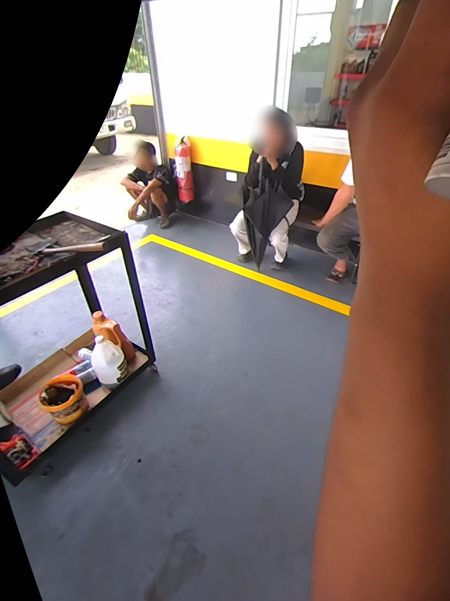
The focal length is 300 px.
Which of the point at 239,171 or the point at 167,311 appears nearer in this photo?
the point at 167,311

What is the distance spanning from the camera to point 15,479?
1210 millimetres

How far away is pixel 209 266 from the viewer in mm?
2413

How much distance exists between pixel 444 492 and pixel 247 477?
121.4cm

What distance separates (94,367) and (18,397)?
358 mm

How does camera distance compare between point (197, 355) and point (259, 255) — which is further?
point (259, 255)

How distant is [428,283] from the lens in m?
0.135

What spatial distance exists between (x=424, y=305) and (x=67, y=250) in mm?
1159

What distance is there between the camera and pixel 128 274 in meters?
1.293

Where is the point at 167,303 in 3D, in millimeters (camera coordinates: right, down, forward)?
(-391, 17, 2060)

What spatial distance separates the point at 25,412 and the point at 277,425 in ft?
3.765

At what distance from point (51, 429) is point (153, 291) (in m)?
1.099

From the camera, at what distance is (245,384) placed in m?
1.579

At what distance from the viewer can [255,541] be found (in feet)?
3.473

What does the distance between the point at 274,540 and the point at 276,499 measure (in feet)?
0.439

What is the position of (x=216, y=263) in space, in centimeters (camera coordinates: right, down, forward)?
(-7.2, -29.9, 245.3)

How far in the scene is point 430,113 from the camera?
0.098m

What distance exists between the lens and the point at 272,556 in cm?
109.0

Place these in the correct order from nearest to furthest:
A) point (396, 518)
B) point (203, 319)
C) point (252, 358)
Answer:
point (396, 518) → point (252, 358) → point (203, 319)

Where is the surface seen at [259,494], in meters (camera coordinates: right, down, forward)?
(0.138, 0.763, 1.197)

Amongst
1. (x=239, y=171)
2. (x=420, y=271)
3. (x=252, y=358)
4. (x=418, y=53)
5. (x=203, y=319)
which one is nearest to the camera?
(x=418, y=53)

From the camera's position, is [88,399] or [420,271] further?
[88,399]

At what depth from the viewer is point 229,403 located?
1476 mm
